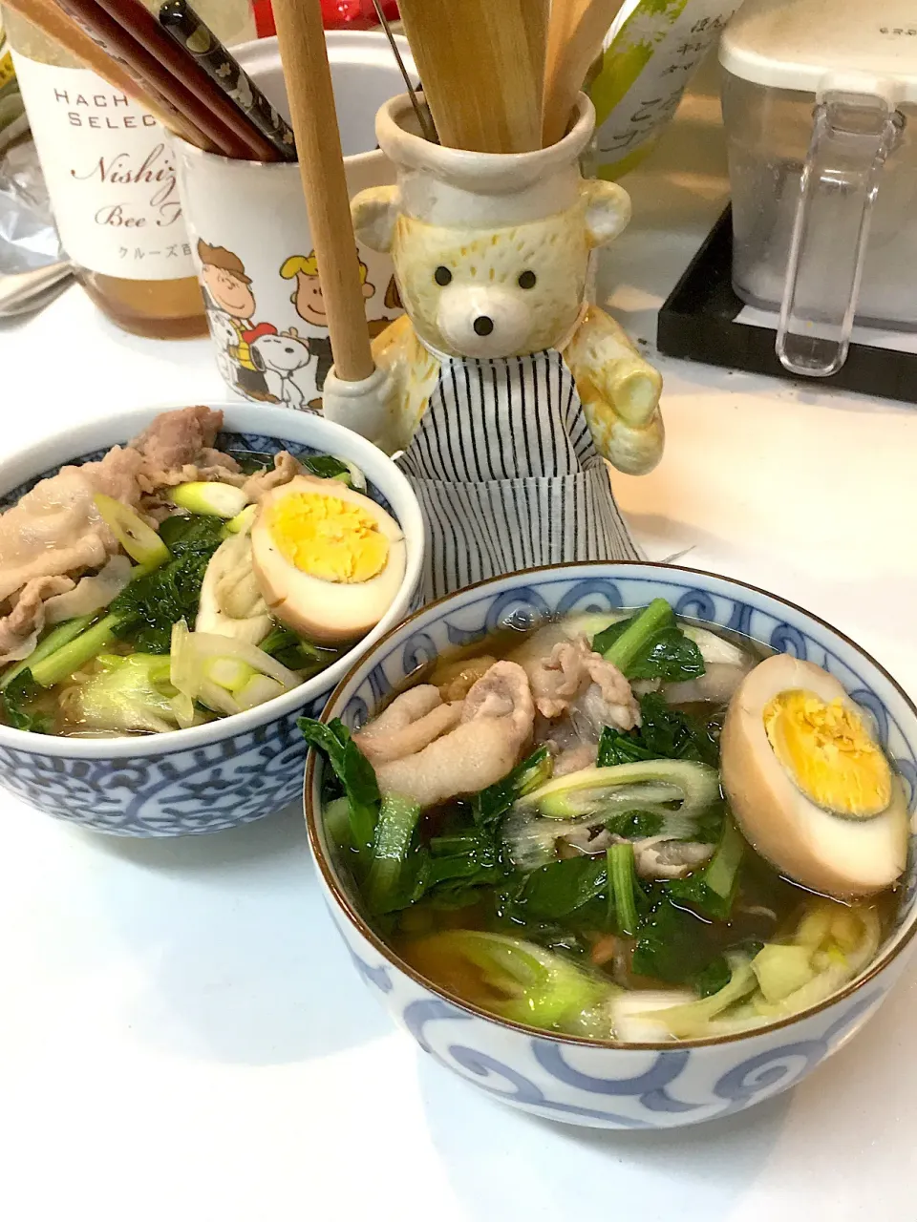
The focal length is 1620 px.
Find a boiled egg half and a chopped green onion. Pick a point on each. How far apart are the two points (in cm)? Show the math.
Boiled egg half: pixel (327, 558), depth: about 45.8 cm
Chopped green onion: pixel (210, 498), depth: about 49.9 cm
Difference in the image plane: about 4.4 cm
Depth difference = 49.9 - 45.8 = 4.1 cm
Distance = sqrt(difference in the image plane^2 + depth difference^2) = sqrt(4.4^2 + 4.1^2) = 6.0 cm
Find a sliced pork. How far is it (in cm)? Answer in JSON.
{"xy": [470, 742], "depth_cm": 41.8}
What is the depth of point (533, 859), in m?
0.414
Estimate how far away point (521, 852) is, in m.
0.415
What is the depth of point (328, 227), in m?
0.439
